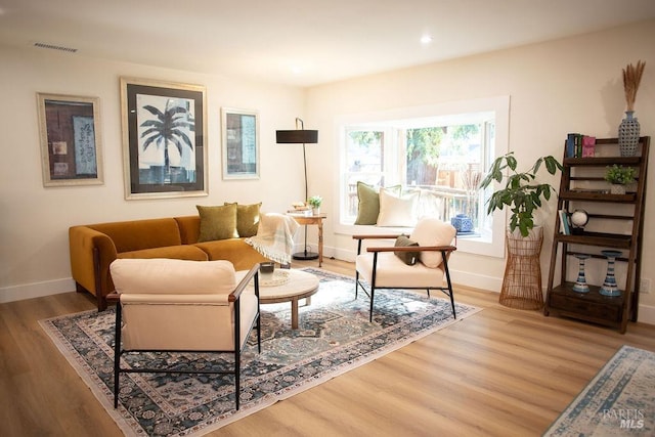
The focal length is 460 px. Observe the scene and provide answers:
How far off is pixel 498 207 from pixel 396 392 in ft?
7.45

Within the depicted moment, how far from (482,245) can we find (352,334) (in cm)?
206

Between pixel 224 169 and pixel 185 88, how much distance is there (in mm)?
1106

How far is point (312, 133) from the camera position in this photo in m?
5.76

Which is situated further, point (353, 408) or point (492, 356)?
point (492, 356)

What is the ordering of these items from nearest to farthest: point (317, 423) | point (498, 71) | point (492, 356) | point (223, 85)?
point (317, 423)
point (492, 356)
point (498, 71)
point (223, 85)

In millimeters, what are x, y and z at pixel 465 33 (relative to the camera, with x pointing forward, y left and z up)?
(4074, -1206, 1623)

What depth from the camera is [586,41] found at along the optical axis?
412cm

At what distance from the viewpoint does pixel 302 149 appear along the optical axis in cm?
698

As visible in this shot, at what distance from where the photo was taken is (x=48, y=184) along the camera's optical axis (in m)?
4.73

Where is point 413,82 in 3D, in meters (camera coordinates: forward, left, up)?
(5.51, -1.03, 1.61)

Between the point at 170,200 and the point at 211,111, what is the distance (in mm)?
1255

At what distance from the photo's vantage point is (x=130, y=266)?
2.48 meters

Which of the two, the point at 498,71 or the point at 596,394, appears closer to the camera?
the point at 596,394

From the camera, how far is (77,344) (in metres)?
3.50

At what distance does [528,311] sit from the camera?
4309mm

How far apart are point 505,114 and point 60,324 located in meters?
4.56

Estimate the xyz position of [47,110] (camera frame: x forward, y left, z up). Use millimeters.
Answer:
(4684, 2820, 1093)

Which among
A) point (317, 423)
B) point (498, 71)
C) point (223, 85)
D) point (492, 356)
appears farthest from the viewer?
point (223, 85)

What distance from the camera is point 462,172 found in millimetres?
5887

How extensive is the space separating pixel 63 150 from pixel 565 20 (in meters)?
4.85

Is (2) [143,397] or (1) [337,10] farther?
(1) [337,10]

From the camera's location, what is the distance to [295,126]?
6.85 metres
